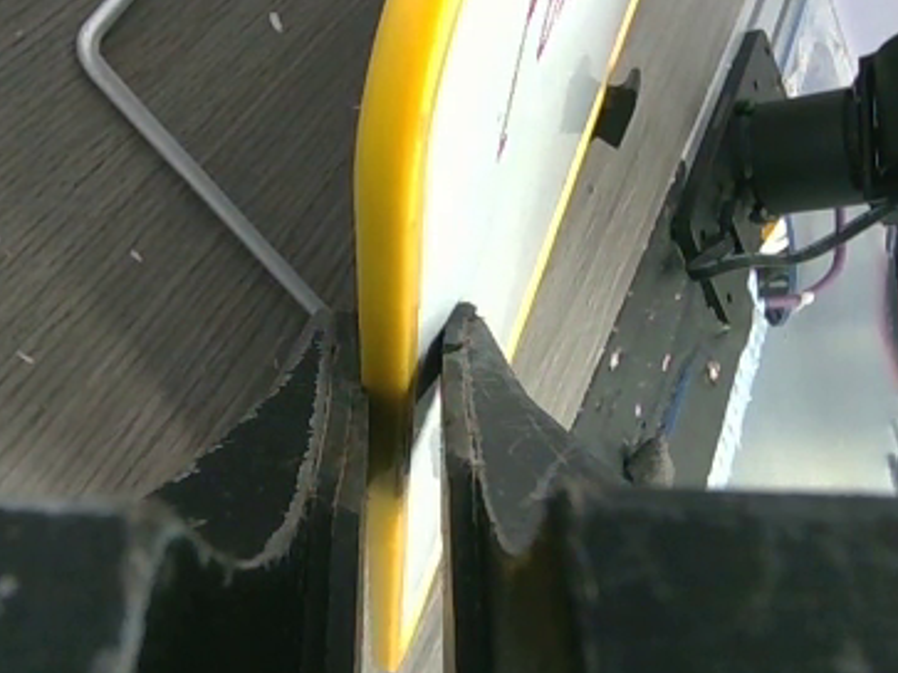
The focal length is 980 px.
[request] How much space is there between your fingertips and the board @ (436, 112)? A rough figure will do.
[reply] About 7 cm from the board @ (436, 112).
